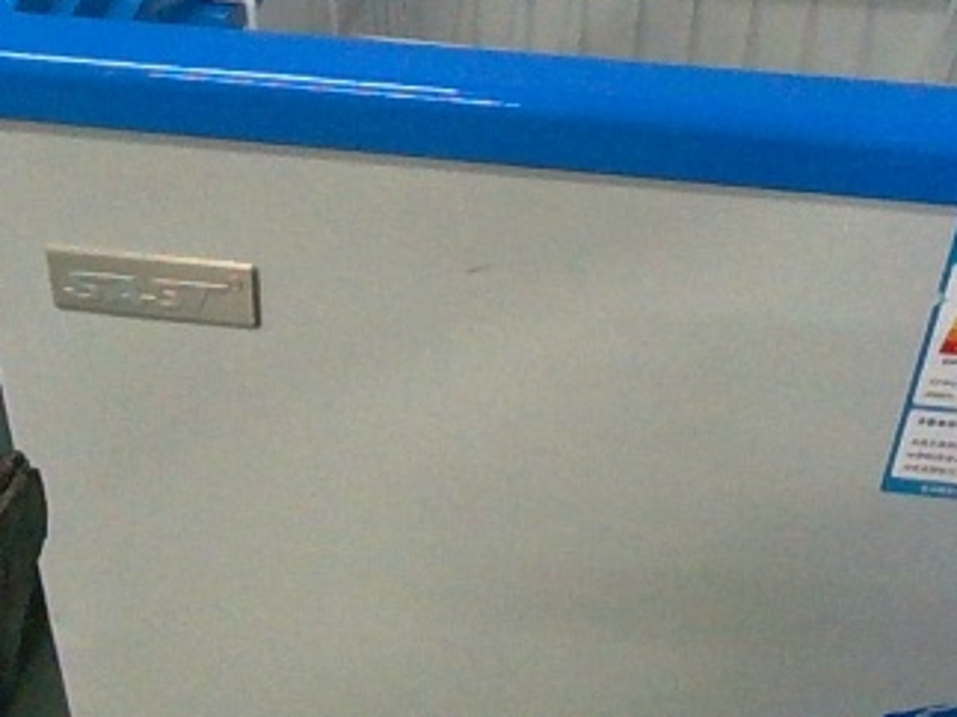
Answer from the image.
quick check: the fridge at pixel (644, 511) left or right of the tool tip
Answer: right
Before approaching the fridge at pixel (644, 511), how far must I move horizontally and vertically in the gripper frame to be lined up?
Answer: right by 73 millimeters; down by 206 millimeters
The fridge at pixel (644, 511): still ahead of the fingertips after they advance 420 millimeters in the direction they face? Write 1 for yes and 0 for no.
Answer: 0
